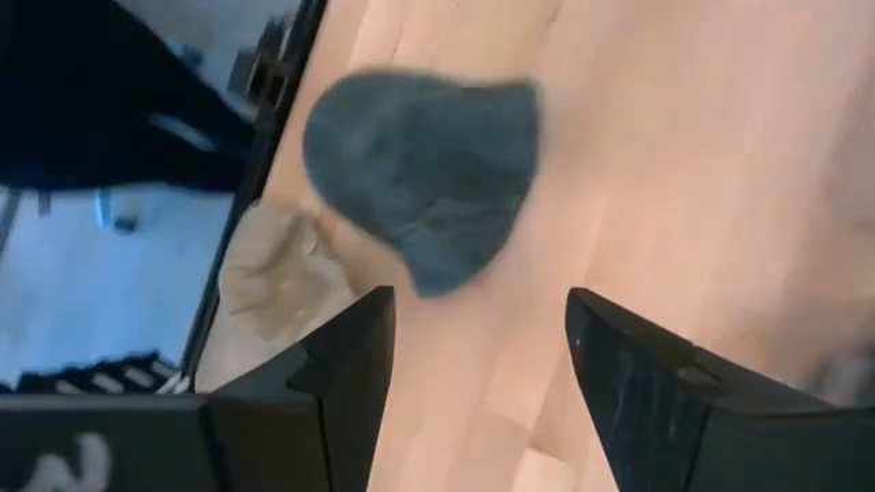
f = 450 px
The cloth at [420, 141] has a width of 203 mm.
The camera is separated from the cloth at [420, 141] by 376 mm.
